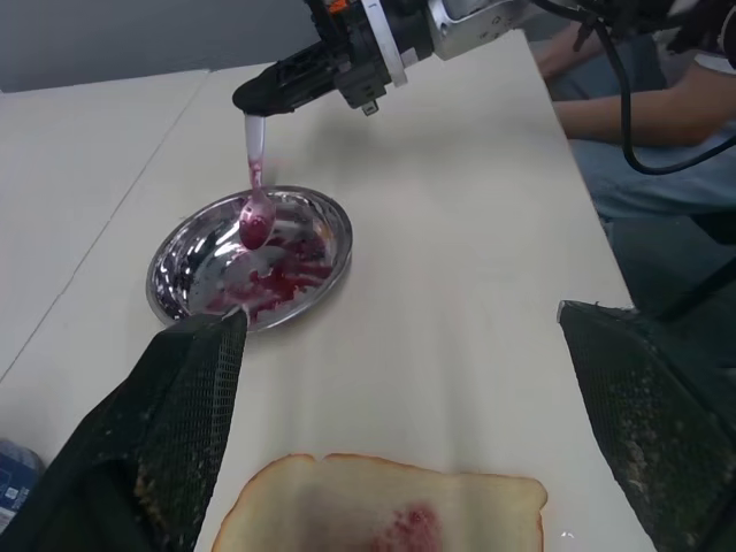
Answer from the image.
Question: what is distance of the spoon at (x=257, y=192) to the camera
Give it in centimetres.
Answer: In camera coordinates, the spoon at (x=257, y=192) has a depth of 33.5 centimetres.

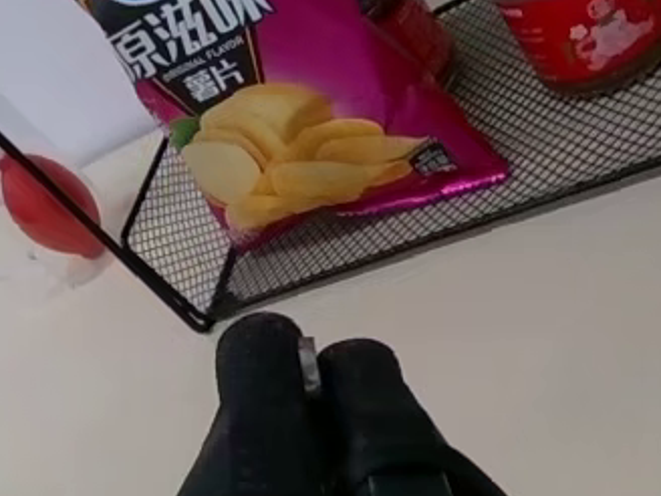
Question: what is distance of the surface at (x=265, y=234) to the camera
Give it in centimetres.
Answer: In camera coordinates, the surface at (x=265, y=234) has a depth of 37.7 centimetres.

